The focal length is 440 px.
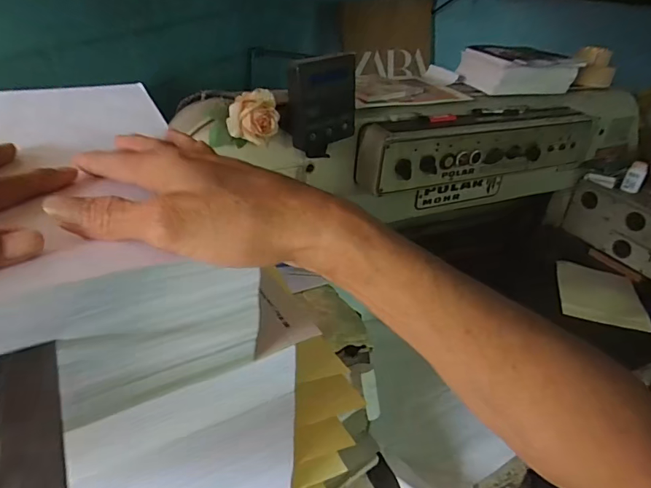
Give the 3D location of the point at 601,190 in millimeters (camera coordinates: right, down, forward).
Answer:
(786, -153, 1267)

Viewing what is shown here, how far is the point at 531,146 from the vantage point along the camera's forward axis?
1019 mm

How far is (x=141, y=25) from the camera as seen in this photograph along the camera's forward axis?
1645mm

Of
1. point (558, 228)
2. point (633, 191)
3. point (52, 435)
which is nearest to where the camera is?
point (52, 435)

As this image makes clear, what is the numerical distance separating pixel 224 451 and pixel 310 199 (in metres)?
0.236

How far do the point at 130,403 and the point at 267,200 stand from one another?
0.159 meters

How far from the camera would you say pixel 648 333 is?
1.192 metres

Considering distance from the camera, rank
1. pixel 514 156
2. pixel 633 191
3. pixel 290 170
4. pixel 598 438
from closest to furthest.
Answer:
pixel 598 438 → pixel 290 170 → pixel 514 156 → pixel 633 191

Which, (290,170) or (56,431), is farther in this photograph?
(290,170)

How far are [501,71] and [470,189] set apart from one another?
11.20 inches

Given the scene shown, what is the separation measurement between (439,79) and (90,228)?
1042 mm

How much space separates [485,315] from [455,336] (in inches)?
0.79

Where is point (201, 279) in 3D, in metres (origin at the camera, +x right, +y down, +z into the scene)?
(-0.066, 0.019, 0.236)

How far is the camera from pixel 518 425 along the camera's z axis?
0.251 meters

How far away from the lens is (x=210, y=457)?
340mm

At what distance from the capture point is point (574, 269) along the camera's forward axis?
1.311m

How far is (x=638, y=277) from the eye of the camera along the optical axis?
126.7cm

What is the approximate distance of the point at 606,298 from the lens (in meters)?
1.285

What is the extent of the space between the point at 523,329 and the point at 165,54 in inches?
77.52

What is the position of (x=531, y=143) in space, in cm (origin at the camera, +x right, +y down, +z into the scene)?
(47.2, -23.0, 102.0)

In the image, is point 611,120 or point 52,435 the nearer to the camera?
point 52,435

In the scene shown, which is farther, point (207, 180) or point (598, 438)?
point (598, 438)

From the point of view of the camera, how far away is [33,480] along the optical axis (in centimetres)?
15.1
